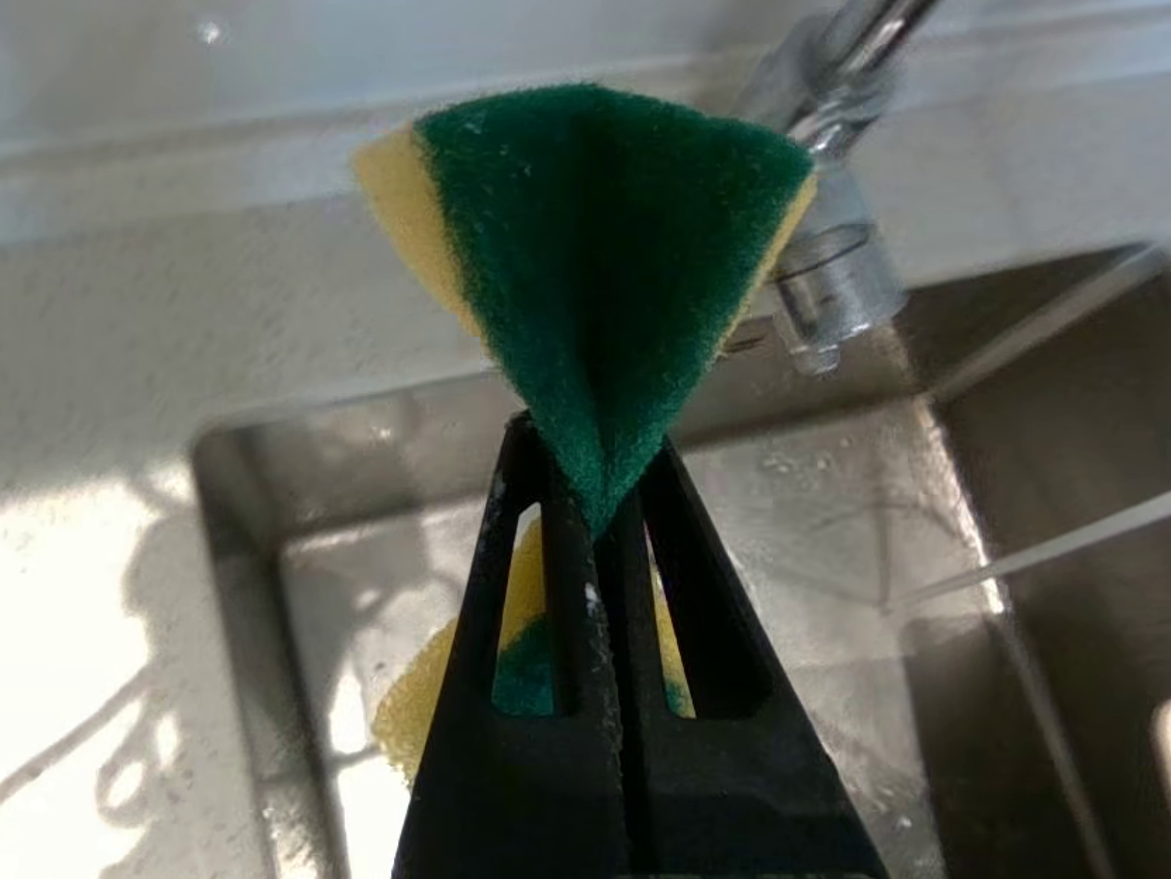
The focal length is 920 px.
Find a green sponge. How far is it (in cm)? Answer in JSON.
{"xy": [587, 209], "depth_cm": 8.8}
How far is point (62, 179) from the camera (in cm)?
34.7
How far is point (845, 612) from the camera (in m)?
0.61
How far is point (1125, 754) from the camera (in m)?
0.55
